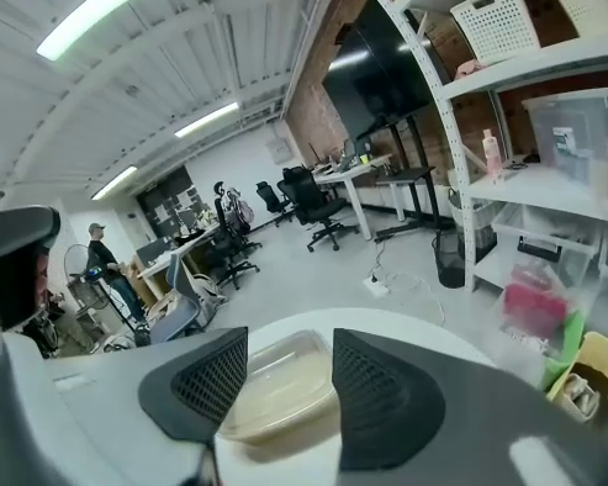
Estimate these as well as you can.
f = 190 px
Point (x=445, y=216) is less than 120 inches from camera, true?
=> yep
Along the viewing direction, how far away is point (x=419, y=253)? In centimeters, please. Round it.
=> 132 centimeters
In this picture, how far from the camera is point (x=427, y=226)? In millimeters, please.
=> 1477 millimeters
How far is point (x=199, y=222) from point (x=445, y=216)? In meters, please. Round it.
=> 3.36 meters
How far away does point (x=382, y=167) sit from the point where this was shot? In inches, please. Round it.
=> 68 inches
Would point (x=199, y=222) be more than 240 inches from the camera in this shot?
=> nope
